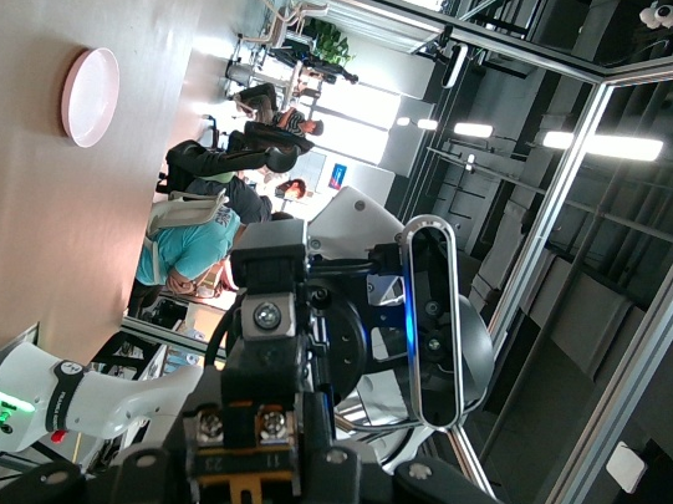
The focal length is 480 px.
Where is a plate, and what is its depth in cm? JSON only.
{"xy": [90, 95], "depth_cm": 88.1}
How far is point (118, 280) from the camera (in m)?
1.43
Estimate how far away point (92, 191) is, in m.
1.05
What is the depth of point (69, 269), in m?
1.05
